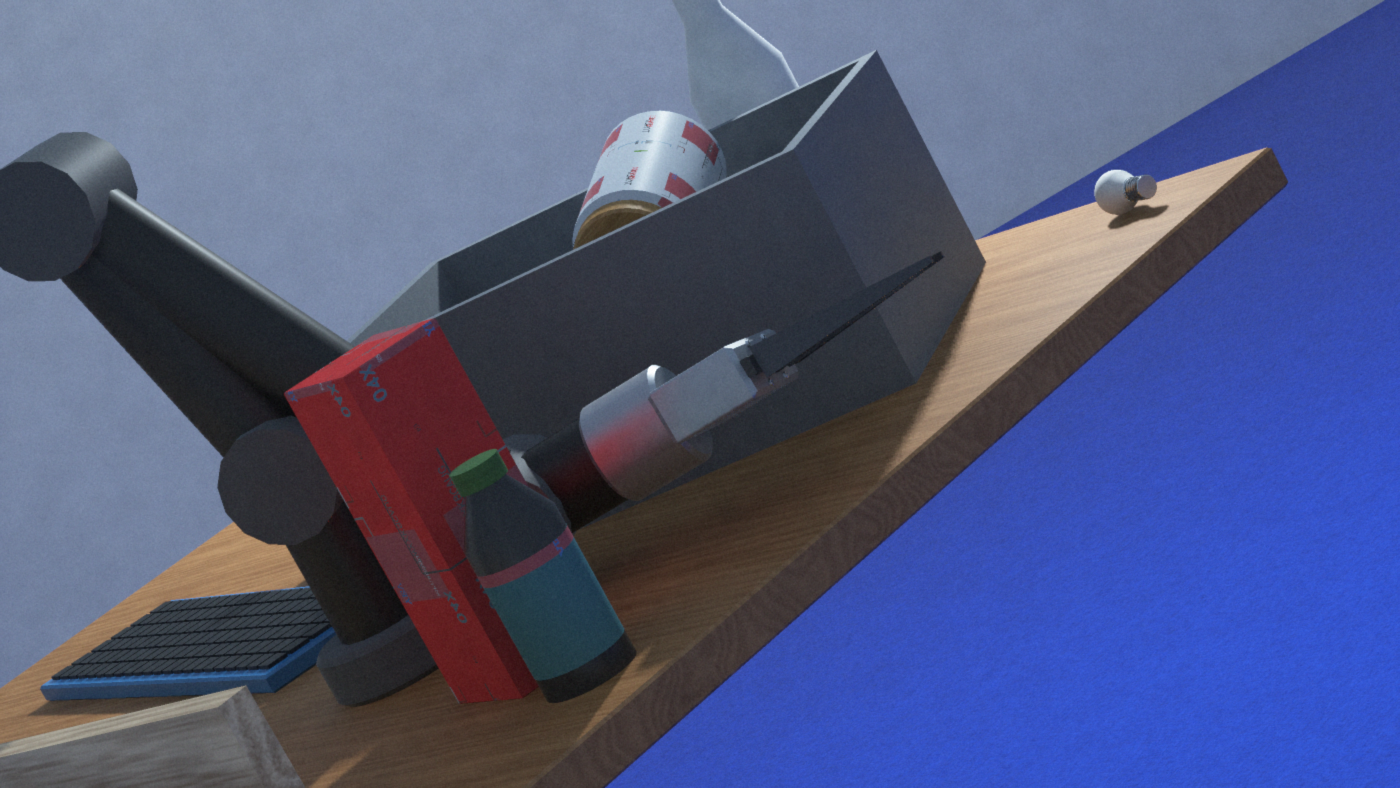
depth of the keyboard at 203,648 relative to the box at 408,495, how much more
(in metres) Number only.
0.52

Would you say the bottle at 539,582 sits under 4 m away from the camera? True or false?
True

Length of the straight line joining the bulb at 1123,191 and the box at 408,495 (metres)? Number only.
0.63

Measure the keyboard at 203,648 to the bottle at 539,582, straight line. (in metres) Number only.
0.63

